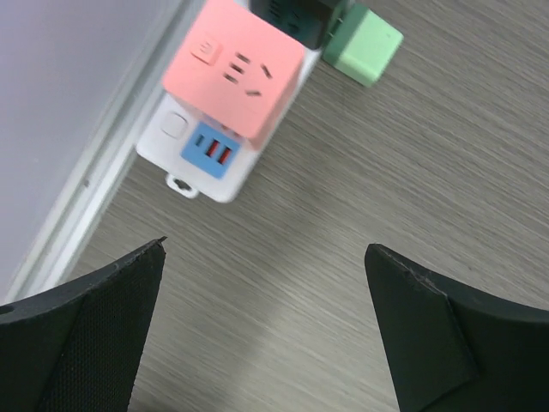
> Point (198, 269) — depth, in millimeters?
270 millimeters.
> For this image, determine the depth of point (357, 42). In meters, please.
0.241 meters.
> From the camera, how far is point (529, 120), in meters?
0.269 meters.
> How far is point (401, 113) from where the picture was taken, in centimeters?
26.8 centimeters.
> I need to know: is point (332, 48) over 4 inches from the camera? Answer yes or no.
Yes.
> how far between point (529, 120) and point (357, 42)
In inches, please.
6.2 inches.
